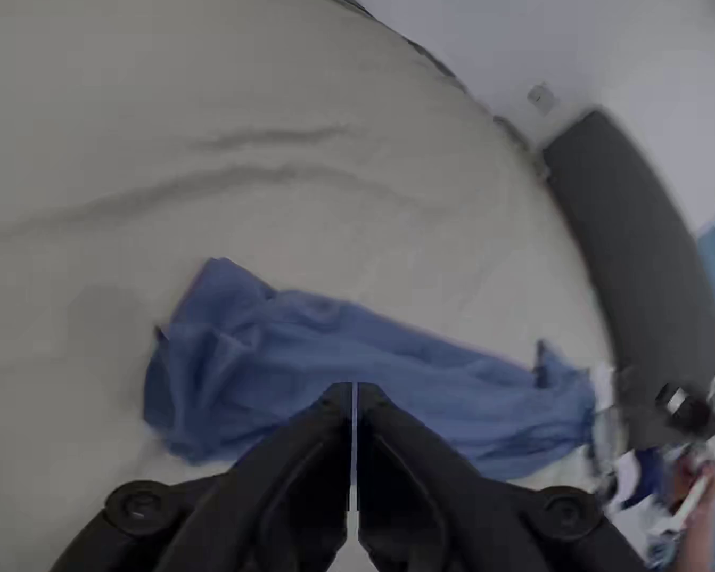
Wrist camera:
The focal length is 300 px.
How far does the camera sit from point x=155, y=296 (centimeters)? 14.7 centimeters.
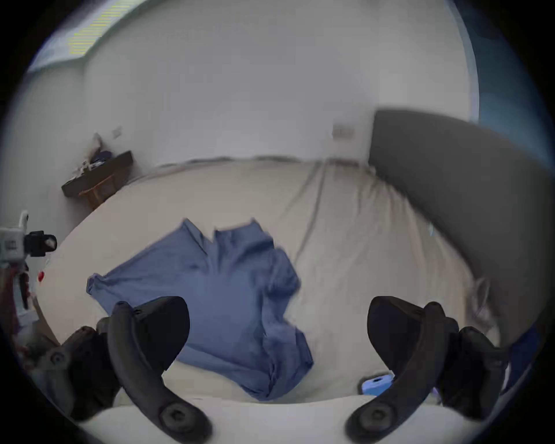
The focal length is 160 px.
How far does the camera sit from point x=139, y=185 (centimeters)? 90.5 centimeters.
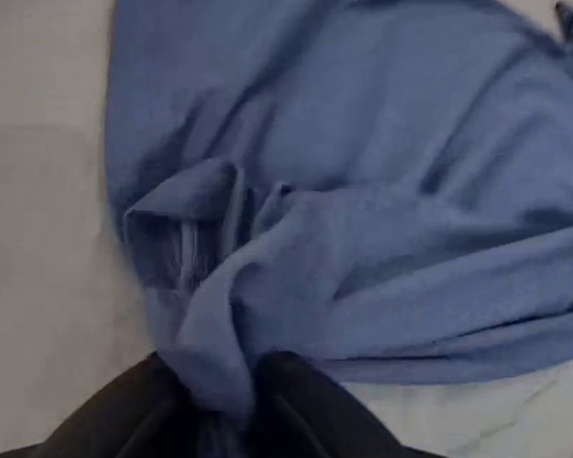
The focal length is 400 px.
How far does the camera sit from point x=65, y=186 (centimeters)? 12.2 centimeters.
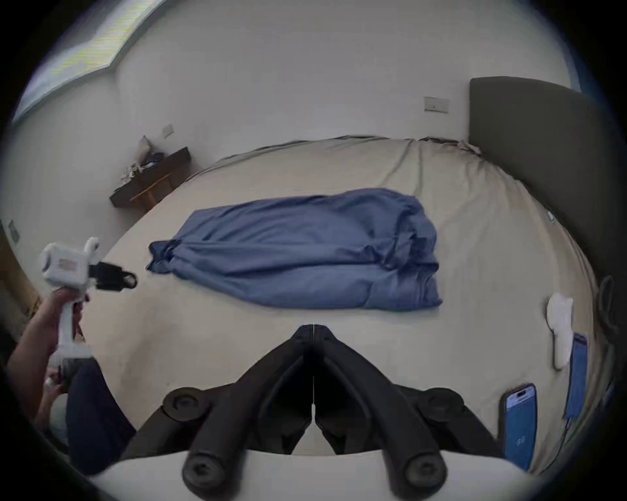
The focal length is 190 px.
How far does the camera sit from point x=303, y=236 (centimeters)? 33.5 centimeters.
